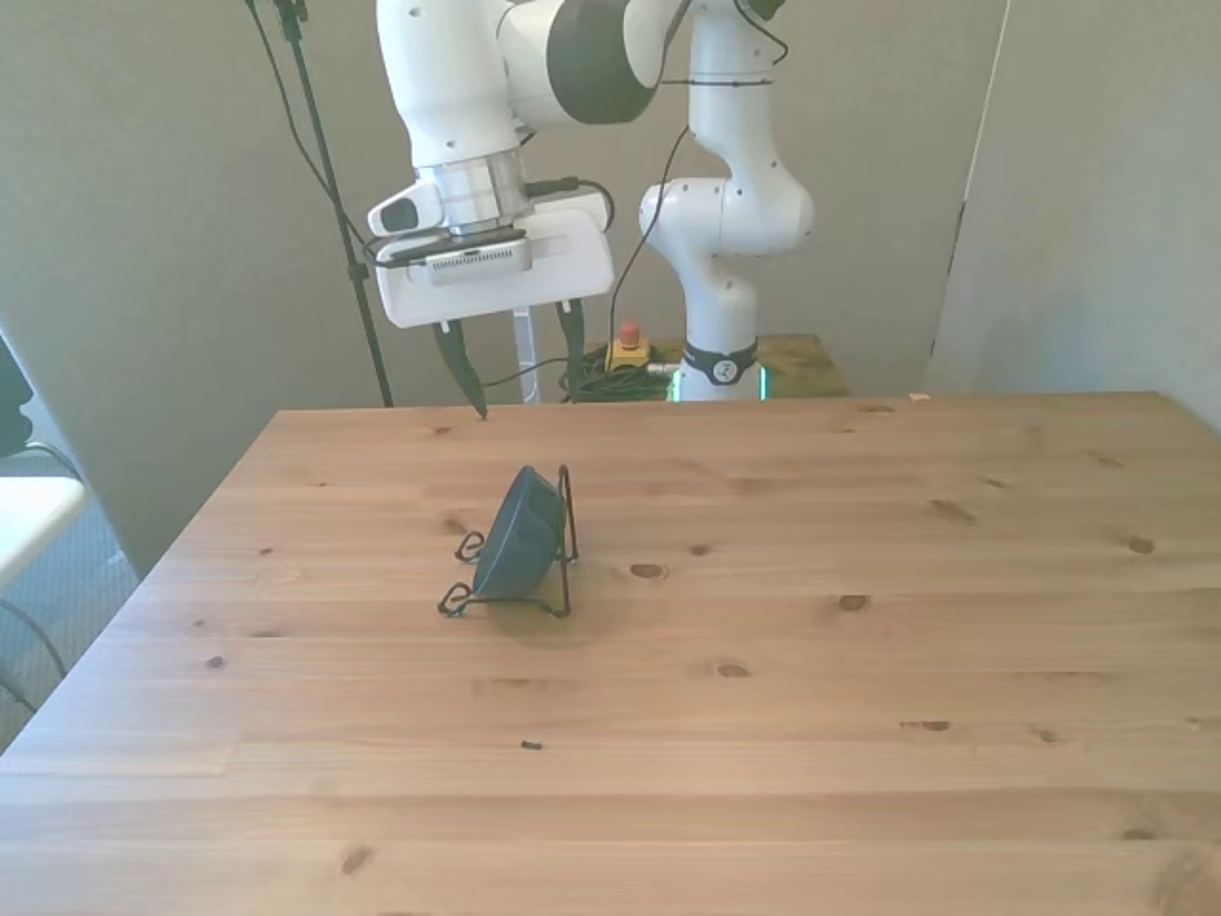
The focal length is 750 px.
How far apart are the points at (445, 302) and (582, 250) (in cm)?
12.7
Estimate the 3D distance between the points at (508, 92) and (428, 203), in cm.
11.3
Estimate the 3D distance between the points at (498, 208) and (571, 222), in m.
0.06
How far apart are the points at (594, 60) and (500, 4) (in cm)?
11.2
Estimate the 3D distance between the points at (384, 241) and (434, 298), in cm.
6.0
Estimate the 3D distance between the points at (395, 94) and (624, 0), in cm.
18.2
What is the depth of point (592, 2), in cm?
54.2
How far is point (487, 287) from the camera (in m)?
0.64
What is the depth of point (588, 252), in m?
0.62
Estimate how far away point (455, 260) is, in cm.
63.0
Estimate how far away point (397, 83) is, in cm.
55.0
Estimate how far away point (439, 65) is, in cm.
53.5
